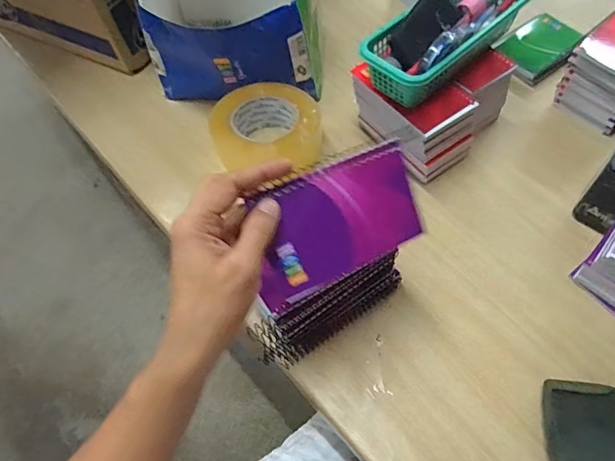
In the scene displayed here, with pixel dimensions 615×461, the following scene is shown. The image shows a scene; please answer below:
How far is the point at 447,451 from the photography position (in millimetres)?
372

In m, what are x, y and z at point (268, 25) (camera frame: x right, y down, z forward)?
(-0.042, -0.236, 0.546)

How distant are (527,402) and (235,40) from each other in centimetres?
52.7

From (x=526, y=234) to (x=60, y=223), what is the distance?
177.2 centimetres

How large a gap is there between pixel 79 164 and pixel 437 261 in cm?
178.5

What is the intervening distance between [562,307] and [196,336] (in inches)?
15.25

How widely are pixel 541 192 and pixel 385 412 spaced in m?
0.355

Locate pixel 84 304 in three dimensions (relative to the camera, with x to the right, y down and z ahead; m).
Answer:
(-0.798, 0.277, 1.659)

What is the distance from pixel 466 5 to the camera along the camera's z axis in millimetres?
524

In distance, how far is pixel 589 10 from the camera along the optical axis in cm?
77.1

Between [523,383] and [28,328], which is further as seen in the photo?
[28,328]

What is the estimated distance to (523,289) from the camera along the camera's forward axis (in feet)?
1.494

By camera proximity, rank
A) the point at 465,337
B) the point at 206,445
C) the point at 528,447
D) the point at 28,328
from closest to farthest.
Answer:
the point at 528,447, the point at 465,337, the point at 206,445, the point at 28,328

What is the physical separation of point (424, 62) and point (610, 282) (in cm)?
30.1

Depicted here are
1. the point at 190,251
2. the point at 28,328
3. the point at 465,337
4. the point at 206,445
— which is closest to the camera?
the point at 190,251

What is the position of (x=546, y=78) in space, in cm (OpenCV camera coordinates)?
(36.1, -22.8, 64.1)

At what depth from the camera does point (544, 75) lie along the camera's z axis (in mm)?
641

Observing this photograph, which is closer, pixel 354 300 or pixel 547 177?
pixel 354 300

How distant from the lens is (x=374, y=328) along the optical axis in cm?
44.5

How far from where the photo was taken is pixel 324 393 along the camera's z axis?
0.409 meters

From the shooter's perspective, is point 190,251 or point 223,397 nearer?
point 190,251

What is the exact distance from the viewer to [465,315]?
44.5 centimetres

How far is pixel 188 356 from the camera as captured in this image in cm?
27.1
